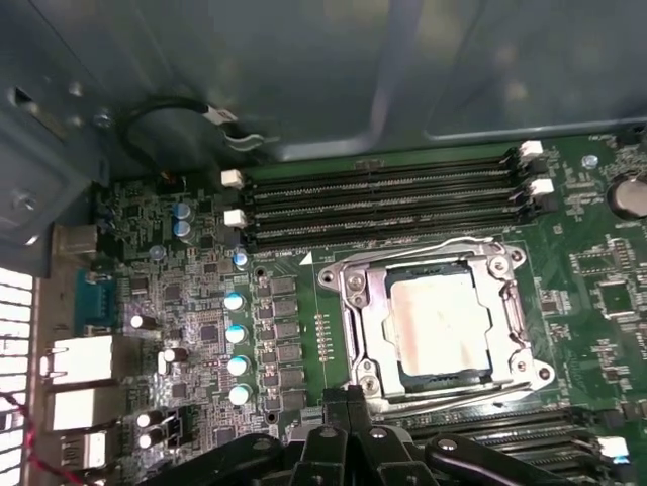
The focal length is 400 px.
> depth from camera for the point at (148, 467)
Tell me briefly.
171 mm or so.
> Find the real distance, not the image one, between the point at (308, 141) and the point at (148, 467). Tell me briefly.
166 mm
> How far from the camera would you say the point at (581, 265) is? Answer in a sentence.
The camera is 198 mm from the point at (581, 265).
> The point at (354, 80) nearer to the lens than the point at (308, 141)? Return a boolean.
True
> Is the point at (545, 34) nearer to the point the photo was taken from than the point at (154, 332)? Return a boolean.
True
